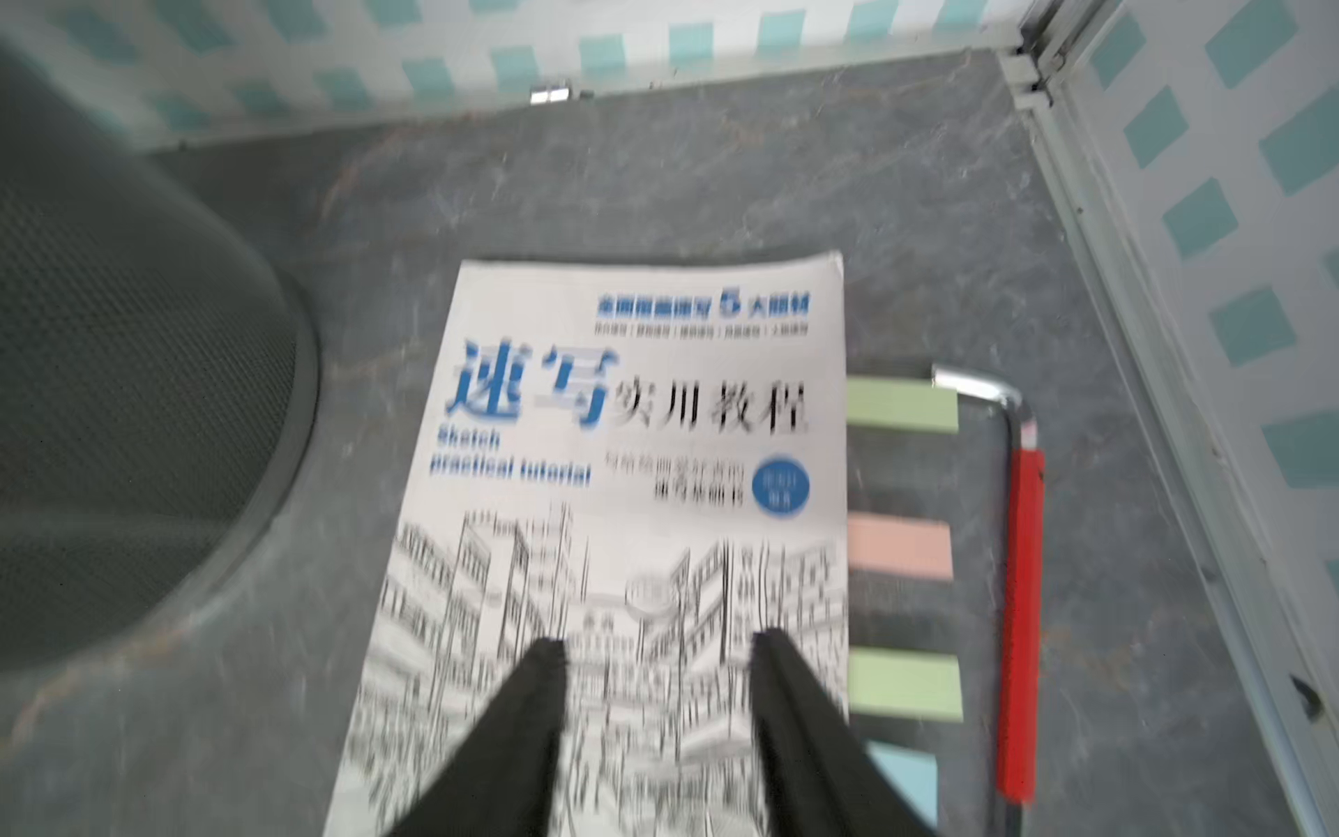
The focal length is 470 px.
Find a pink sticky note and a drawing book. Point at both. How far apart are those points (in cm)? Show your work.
Pink sticky note: pixel (890, 545), depth ≈ 20.9 cm
Drawing book: pixel (625, 507), depth ≈ 22.1 cm
Offset across the image ≈ 12.0 cm
Depth offset = 22.1 - 20.9 = 1.2 cm
Distance = √(offset across the image² + depth offset²) = √(12.0² + 1.2²) = 12.1 cm
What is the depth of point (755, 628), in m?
0.203
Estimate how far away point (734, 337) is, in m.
0.243
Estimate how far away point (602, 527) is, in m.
0.218
